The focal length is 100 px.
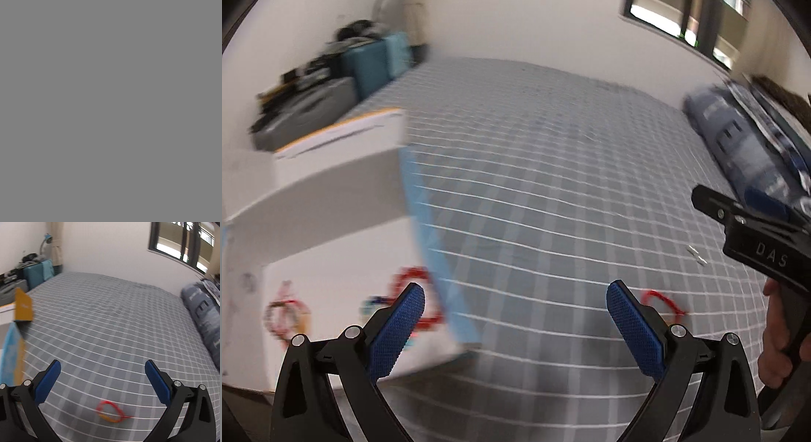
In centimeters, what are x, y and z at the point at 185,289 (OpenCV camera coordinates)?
(77.1, -43.3, 79.2)

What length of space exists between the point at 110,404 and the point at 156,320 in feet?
1.754

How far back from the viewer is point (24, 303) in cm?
31.9

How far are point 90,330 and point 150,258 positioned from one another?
0.913m

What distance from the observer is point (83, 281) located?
0.876 m

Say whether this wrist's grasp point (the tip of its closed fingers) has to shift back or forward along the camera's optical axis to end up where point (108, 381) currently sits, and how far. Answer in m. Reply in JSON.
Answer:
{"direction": "forward", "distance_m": 0.148}

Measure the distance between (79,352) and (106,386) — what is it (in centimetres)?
15.0

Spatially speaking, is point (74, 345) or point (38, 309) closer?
point (74, 345)

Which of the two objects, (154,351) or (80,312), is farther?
(80,312)

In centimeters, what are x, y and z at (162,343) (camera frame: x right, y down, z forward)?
(24.9, 5.4, 44.6)

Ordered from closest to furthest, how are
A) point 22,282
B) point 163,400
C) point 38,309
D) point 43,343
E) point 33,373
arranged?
point 163,400, point 33,373, point 43,343, point 38,309, point 22,282

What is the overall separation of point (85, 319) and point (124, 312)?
0.237 meters

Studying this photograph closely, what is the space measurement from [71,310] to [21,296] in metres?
0.294

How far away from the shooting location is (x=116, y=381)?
28.1 cm

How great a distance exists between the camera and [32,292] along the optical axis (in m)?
0.681

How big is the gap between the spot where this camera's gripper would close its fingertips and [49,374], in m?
0.071

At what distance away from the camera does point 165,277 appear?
843 millimetres

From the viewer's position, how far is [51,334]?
38.0 cm

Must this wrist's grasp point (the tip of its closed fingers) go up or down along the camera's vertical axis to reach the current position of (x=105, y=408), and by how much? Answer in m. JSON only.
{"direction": "down", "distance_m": 0.157}

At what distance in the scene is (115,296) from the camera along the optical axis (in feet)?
2.453

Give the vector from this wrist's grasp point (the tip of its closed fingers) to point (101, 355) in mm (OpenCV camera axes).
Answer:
(-21, 45, 220)

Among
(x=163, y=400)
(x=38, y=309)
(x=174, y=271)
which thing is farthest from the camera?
(x=174, y=271)

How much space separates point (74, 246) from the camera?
32.49 inches

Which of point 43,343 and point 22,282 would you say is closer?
point 43,343

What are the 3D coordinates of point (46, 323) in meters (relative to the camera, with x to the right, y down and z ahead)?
(-0.303, -0.041, 0.429)

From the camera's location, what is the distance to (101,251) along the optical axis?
33.16 inches

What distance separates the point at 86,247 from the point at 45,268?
503 millimetres
